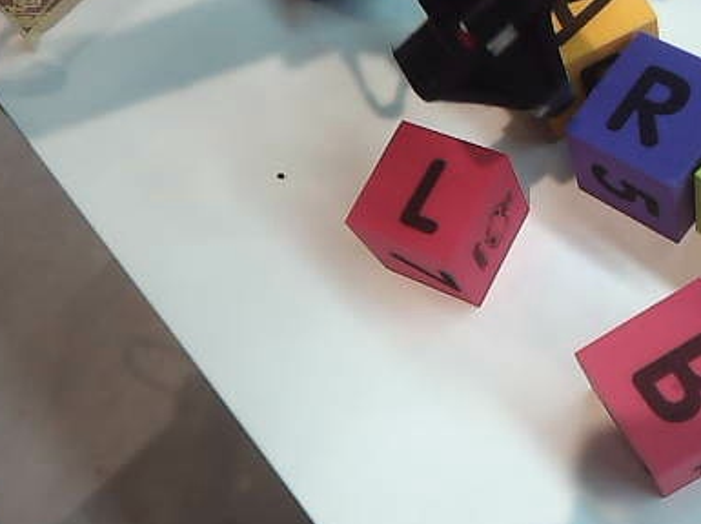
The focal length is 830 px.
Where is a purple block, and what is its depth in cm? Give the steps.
Location: (663, 108)
Edge pixels: (614, 204), (694, 57)
Size in pixels = √((694 - 614)² + (204 - 57)²) = 167 px
Real size ≈ 6.5 cm
Distance = focal length × real size / size in pixels = 830 × 6.5 / 167 = 32.3 cm
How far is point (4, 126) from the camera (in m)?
1.634
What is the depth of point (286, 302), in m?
0.390
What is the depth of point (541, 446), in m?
0.331
